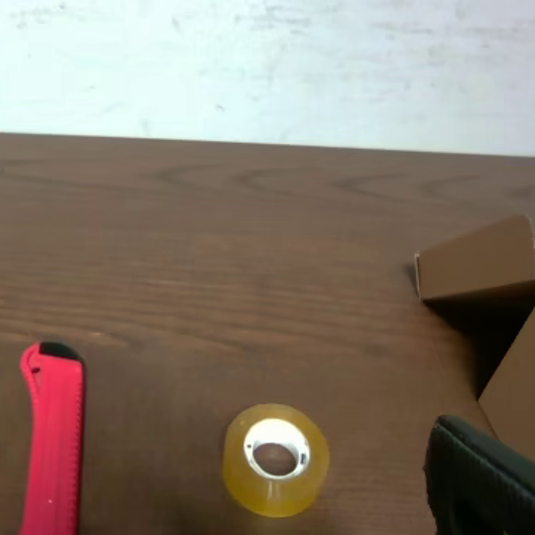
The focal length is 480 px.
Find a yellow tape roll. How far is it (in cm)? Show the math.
Position in the image: (275, 492)
Edge pixels: (223, 460), (329, 460)
Span in pixels = 329 − 223 = 106 px
Actual span ≈ 5.4 cm
Depth = focal length × actual span / span in pixels = 480 × 5.4 / 106 = 24.5 cm
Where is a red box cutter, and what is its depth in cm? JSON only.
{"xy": [51, 364], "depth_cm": 28.8}
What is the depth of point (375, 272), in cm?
40.3
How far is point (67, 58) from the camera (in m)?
0.534
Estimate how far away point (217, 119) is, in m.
0.573
